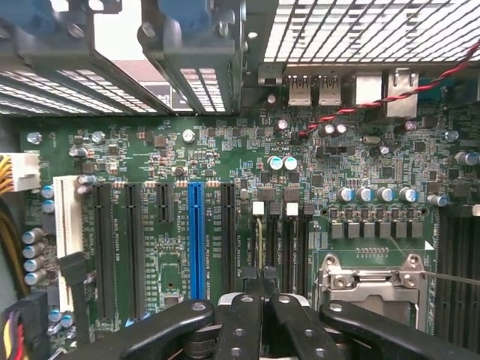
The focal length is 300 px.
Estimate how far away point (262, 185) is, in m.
0.194
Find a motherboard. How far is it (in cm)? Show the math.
Pixel: (174, 202)
Edges: (27, 234), (438, 215)
Size in the image = √((438 − 27)² + (234 − 215)²) = 411 px
True size ≈ 27.0 cm
Depth = focal length × true size / size in the image = 300 × 27.0 / 411 = 19.7 cm
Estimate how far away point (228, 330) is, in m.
0.084
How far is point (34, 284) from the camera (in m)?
0.193
